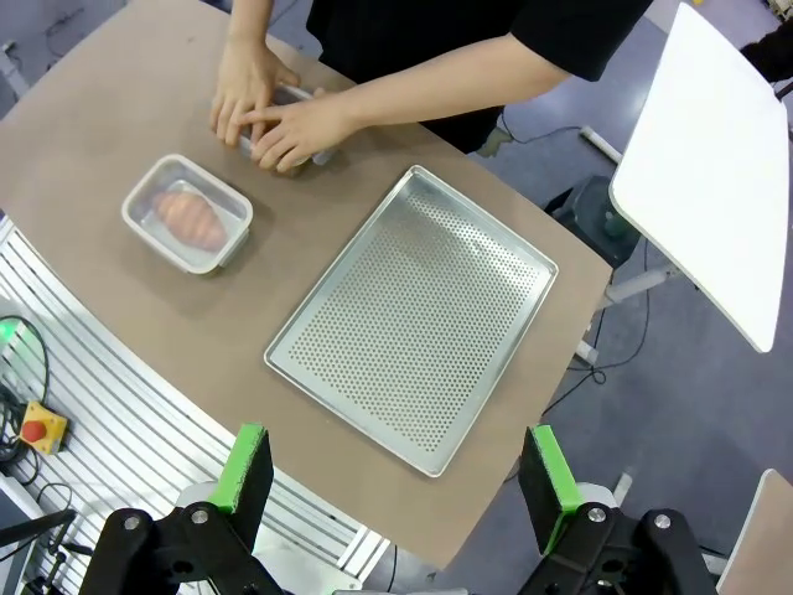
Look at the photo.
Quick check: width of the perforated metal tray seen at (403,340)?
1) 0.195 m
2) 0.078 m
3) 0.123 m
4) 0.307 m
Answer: 4) 0.307 m
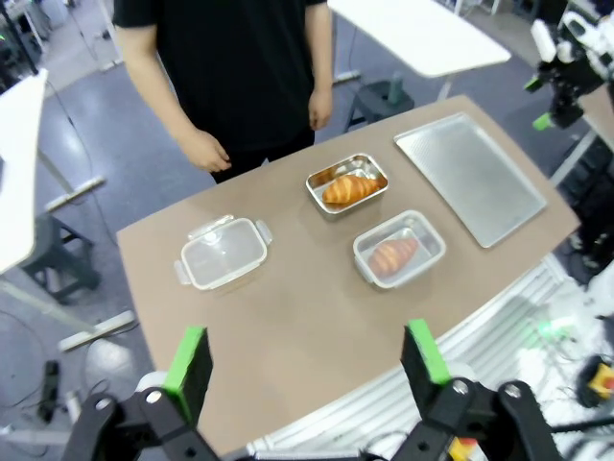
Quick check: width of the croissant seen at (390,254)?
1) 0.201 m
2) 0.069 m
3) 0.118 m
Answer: 2) 0.069 m
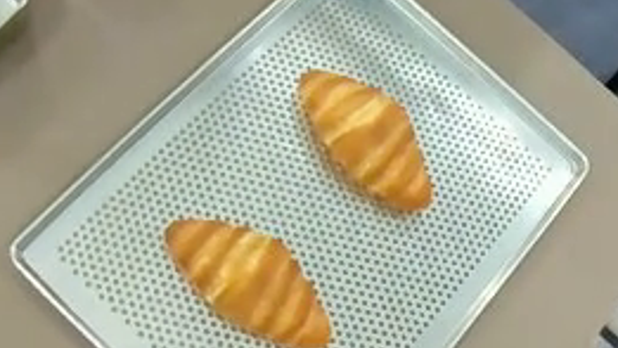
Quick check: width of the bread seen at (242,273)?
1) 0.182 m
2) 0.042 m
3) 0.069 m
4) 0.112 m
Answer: 3) 0.069 m
